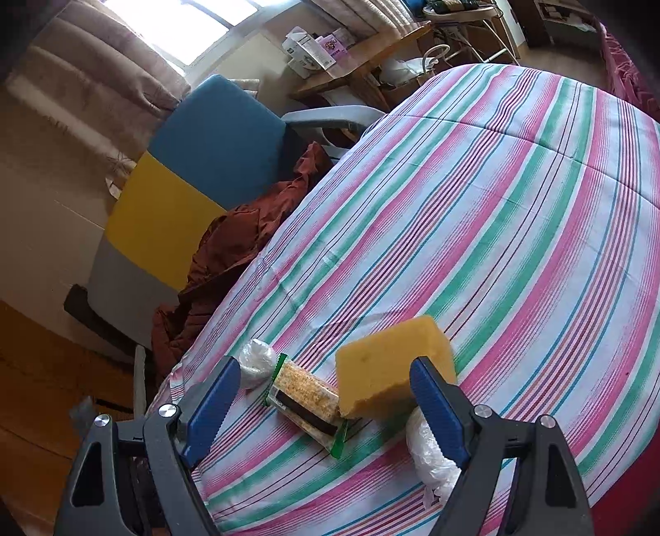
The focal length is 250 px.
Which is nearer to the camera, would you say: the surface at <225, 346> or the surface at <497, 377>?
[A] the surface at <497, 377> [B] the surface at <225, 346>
A
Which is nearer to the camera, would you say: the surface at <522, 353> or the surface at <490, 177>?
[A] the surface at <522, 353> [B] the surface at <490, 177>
A
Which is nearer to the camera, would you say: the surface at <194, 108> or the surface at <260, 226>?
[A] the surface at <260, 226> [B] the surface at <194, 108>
A
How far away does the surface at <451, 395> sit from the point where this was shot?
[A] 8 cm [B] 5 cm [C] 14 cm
A
